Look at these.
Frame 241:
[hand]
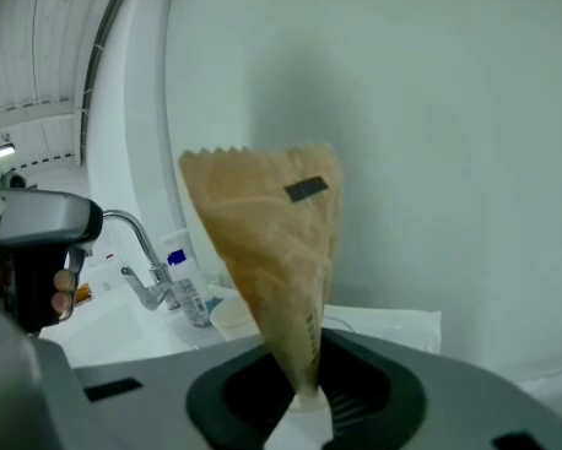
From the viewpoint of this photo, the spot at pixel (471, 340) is 0.211 metres away.
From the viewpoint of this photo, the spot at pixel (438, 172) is 0.219 metres away.
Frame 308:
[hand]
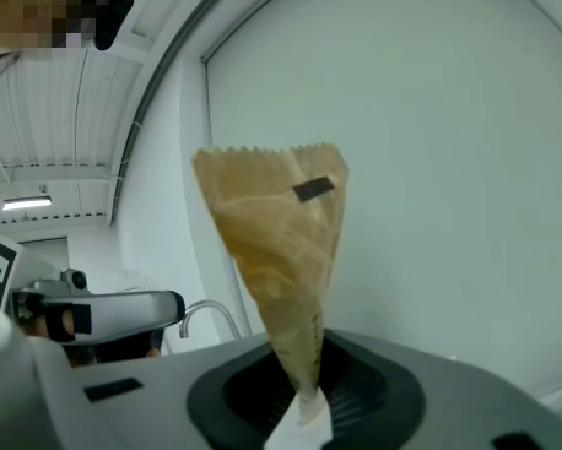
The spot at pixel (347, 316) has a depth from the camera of 0.478 metres.
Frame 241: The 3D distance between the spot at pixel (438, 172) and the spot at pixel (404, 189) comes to 0.062 metres.
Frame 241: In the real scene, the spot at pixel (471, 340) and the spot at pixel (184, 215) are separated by 0.938 metres, point to point.
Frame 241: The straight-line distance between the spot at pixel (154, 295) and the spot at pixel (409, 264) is 0.505 metres.
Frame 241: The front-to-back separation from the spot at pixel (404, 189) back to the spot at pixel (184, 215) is 0.443 metres.
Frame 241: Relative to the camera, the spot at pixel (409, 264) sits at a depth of 0.275 metres.
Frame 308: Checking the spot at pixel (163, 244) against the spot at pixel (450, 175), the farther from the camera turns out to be the spot at pixel (163, 244).
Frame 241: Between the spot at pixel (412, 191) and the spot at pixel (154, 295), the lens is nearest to the spot at pixel (412, 191).
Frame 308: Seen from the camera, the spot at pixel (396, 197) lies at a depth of 0.394 metres.
